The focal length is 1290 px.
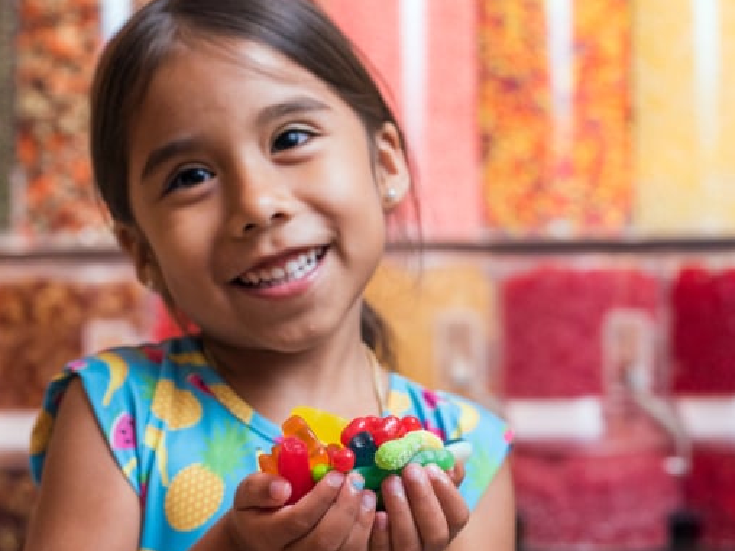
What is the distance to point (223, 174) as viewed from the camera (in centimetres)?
84

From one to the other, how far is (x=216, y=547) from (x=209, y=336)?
9.7 inches

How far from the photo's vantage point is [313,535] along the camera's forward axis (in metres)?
0.66

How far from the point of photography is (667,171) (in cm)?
167

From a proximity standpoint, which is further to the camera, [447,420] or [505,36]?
[505,36]

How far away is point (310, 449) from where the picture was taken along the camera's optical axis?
68 centimetres

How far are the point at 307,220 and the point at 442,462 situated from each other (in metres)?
0.22

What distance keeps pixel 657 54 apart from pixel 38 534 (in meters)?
1.15

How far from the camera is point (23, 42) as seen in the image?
1681 mm

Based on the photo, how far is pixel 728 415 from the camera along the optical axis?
5.21 ft

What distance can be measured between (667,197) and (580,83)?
19 centimetres

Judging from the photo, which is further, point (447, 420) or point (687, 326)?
point (687, 326)

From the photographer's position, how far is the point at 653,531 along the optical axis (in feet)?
5.21

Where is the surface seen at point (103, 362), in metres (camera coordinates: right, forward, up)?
(-0.19, 0.91, -0.06)

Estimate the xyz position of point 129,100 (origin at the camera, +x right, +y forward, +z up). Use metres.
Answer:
(-0.17, 0.90, 0.12)

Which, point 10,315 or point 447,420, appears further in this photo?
point 10,315

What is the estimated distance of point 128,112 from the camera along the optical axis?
899 millimetres

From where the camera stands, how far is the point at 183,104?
2.79 ft

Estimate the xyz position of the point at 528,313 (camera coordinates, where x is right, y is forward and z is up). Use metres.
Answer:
(0.20, 1.62, -0.05)

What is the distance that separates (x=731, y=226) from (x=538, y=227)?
0.25m

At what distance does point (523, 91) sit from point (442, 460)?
1089 mm
